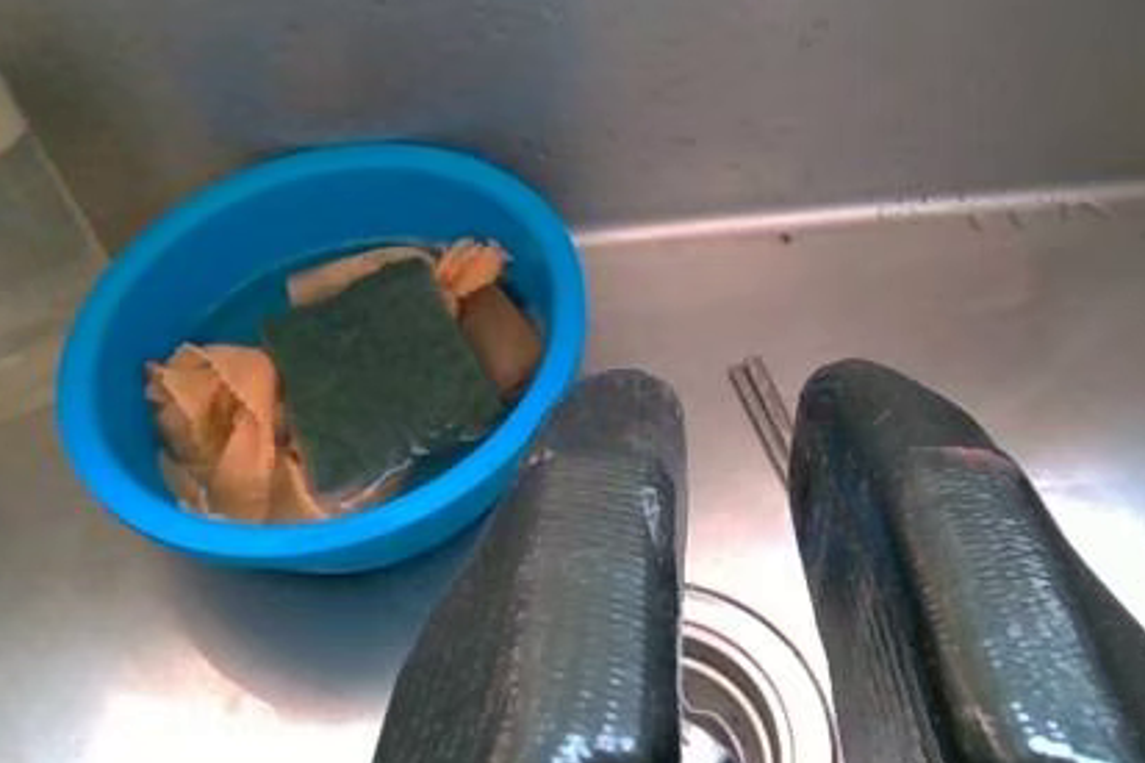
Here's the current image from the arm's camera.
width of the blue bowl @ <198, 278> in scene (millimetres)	164
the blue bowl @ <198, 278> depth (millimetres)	385
